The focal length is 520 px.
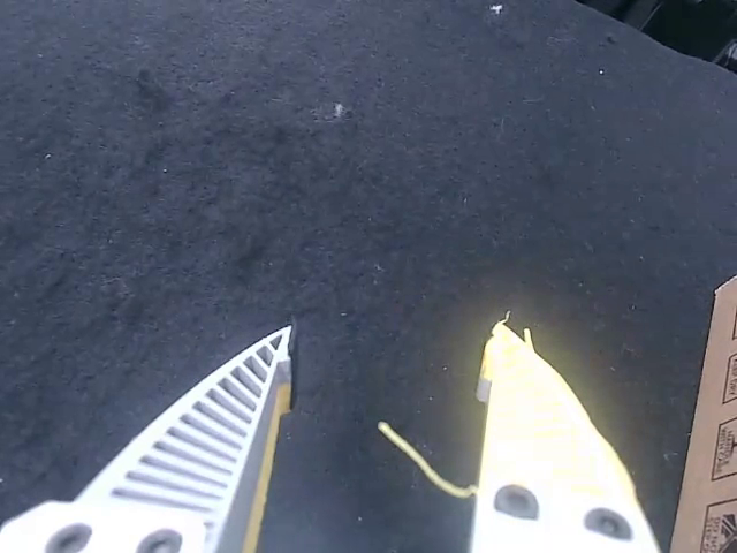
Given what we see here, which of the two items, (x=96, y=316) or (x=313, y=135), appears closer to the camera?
(x=96, y=316)

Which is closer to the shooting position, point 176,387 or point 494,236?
point 176,387

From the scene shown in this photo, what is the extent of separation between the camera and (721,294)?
23.4 centimetres

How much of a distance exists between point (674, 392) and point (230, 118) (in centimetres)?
21.7

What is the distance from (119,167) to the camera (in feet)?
0.693

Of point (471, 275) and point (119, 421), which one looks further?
point (471, 275)

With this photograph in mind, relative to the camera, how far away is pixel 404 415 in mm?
181

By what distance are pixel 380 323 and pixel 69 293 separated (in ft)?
0.361

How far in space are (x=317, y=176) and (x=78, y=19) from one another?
144 mm

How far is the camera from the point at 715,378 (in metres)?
0.201

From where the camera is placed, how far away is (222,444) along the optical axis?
0.087m

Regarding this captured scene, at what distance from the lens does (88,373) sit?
0.554 ft

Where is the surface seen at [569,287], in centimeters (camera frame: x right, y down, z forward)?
(9.1, 0.8, 22.3)

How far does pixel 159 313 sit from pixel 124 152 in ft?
0.248

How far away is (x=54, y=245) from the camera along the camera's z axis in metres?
0.189

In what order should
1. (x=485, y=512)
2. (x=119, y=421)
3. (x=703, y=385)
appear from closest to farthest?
(x=485, y=512) < (x=119, y=421) < (x=703, y=385)

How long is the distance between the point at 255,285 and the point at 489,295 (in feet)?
0.309

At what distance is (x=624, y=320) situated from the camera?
22.0 cm

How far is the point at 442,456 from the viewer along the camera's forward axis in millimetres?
176

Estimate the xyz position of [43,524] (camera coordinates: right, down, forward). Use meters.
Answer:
(-0.039, 0.032, 0.066)

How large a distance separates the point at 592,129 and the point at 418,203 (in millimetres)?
121

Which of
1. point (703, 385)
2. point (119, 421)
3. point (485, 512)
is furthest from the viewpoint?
point (703, 385)

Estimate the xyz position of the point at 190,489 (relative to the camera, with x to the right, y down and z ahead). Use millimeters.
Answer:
(-24, 32, 78)
